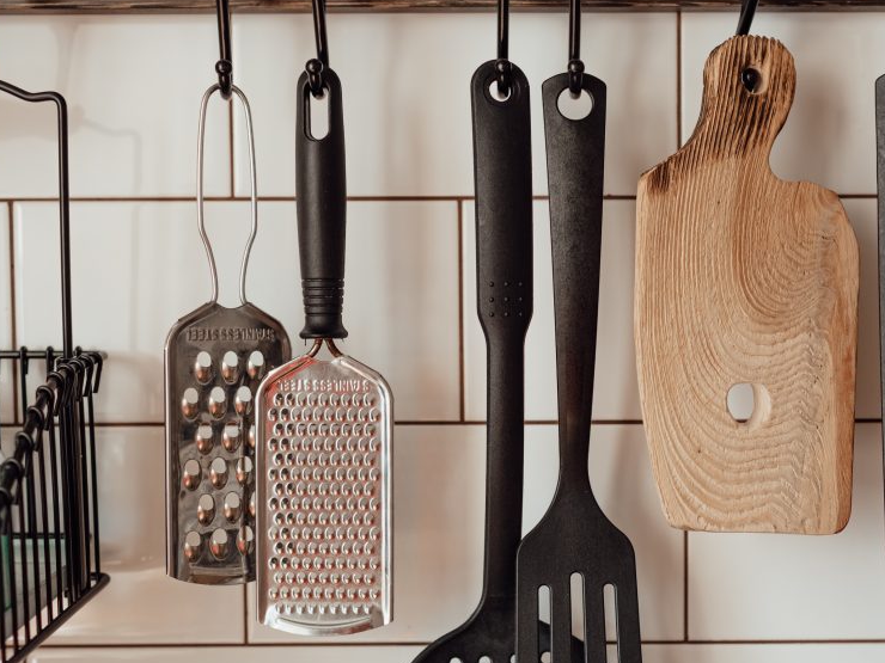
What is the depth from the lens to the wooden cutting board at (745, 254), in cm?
71.5
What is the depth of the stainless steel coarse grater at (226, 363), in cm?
71.6
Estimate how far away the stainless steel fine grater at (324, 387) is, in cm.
69.6
